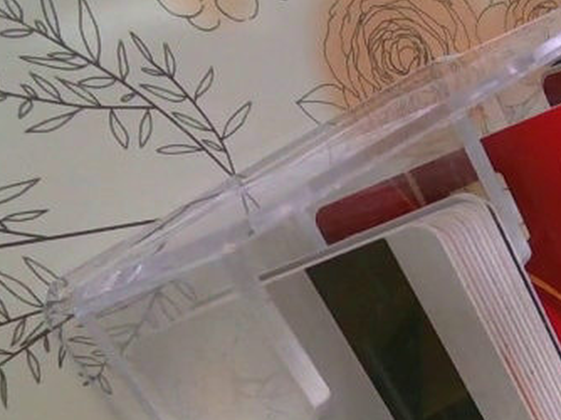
Input: farther from camera: the point at (340, 69) than the point at (26, 111)? Answer yes or no.
Output: yes
Input: Please report the distance between the lens and the point at (452, 37). In metres, please.
Output: approx. 0.146 m
Input: quick q: the point at (429, 378) under 0.2 m from the cam? Answer yes or no.
Output: yes
